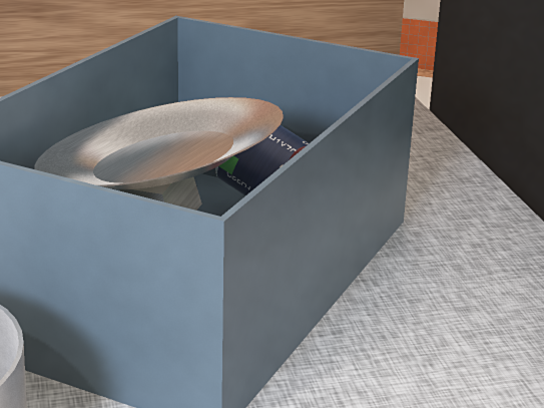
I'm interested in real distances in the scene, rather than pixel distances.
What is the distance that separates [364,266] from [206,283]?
0.298 m

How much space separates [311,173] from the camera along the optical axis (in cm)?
80.1

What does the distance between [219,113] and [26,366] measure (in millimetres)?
264

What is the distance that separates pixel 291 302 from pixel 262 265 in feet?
0.256

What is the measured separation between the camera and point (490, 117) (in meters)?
1.319

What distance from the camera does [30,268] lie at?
30.46 inches

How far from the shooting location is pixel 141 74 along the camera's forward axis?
1.043m

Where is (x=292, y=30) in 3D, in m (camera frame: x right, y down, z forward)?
(0.026, -0.229, 1.413)

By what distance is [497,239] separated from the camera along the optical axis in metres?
1.036

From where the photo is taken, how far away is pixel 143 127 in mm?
926

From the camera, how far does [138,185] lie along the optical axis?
80.0 centimetres

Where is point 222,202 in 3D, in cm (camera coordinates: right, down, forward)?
(-5.0, -0.1, 108.3)

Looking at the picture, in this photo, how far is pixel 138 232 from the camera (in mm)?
715

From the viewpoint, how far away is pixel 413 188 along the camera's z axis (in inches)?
44.63

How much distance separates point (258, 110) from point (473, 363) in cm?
26.8

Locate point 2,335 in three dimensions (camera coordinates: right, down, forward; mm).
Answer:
(-182, 89, 728)

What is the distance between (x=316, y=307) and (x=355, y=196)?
10.1cm

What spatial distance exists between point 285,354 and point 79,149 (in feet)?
0.794
